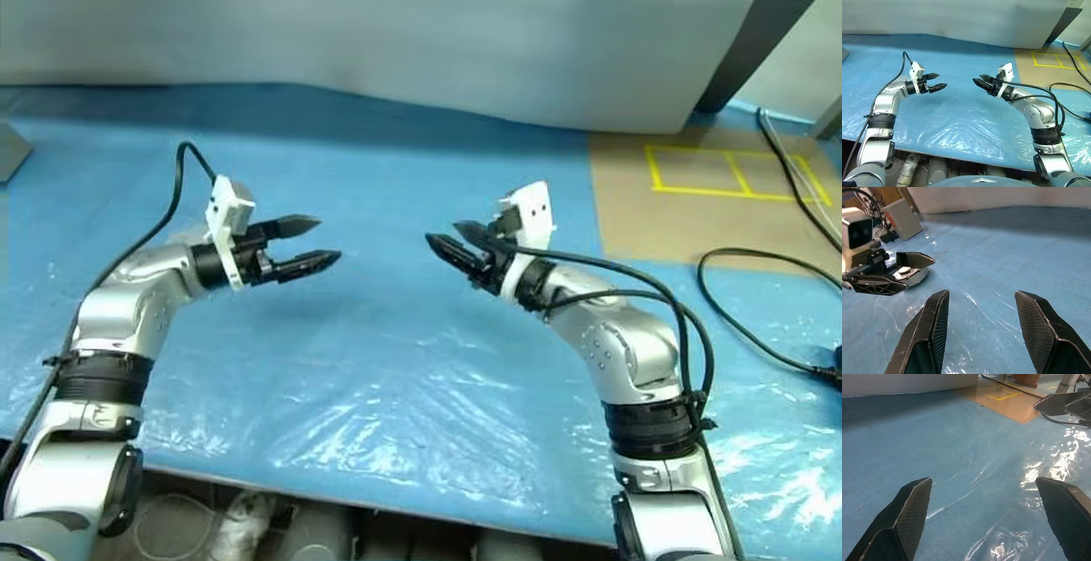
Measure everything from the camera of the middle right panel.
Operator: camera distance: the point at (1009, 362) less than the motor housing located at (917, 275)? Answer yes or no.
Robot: Yes
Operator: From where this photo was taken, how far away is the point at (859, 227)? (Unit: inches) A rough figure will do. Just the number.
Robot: 8
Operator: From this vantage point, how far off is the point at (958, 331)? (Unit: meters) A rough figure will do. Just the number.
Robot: 0.25
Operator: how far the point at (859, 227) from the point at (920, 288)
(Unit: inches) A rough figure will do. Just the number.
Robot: 8
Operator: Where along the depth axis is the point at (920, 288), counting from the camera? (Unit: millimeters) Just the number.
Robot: 392
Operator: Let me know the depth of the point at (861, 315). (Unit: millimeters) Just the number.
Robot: 387
